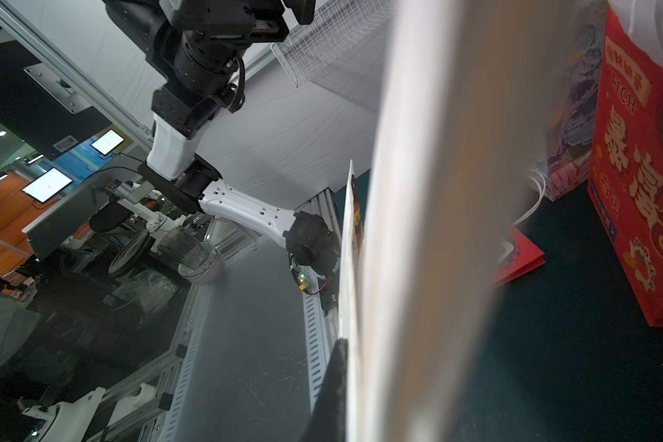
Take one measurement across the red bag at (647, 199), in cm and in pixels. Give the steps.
True size: about 27.8 cm
Opposite edges: (647, 54), (647, 320)
Size in pixels = 320 - 54 = 266 px
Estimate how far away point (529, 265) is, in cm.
39.4
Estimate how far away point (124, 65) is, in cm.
59.1
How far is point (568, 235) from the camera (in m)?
0.40
